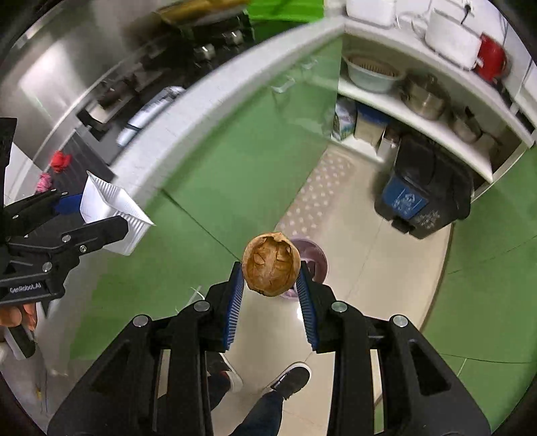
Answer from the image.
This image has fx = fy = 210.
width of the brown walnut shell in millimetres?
Roughly 32 mm.
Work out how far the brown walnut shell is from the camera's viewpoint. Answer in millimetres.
Roughly 110 mm.
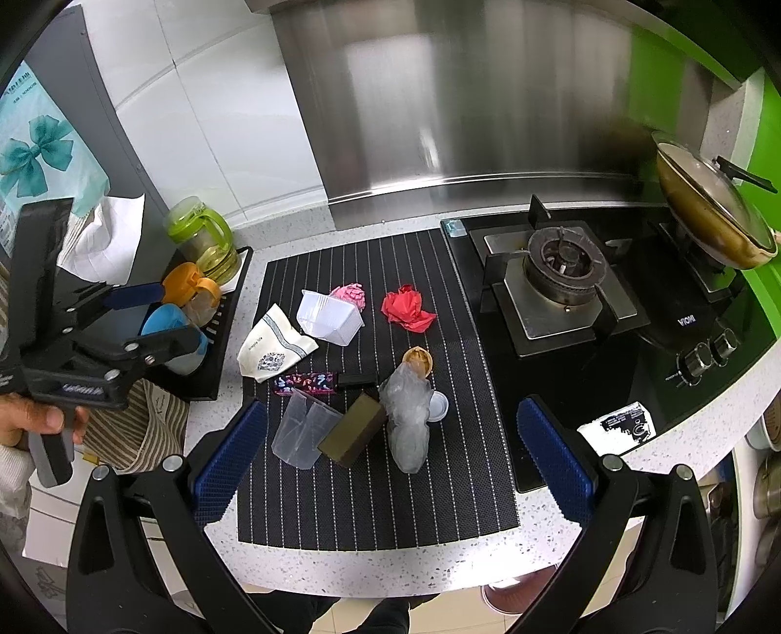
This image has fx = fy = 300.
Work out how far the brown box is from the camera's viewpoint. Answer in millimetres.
Roughly 255 mm.
